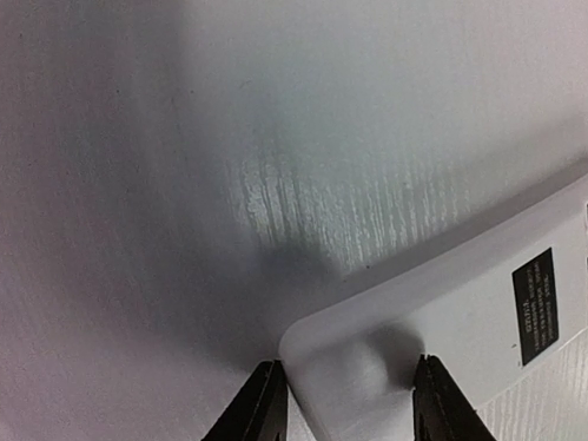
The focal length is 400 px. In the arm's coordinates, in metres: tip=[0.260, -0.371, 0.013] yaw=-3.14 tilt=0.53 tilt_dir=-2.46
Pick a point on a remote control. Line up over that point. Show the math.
Remote control: pixel (477, 309)
Going straight down, the gripper lands at: (347, 379)
Error right in the image: about 0.034 m
Error up in the image: about 0.016 m
Image right, in the arm's axes = (cos(yaw), sin(yaw)) = (cos(-3.14), sin(-3.14)) = (-1.000, -0.002)
Image up, in the arm's axes = (-sin(yaw), cos(yaw)) = (0.002, -1.000)
Move = error right * image right + error up * image up = 0.034 * (-1.000, -0.002) + 0.016 * (0.002, -1.000) = (-0.034, -0.016) m
New position = tip + move = (0.260, -0.371) + (-0.034, -0.016) = (0.226, -0.387) m
Length of the move = sqrt((-0.034)^2 + (-0.016)^2) = 0.038 m
Already lined up (within 0.02 m)? 0.038 >= 0.02, so no
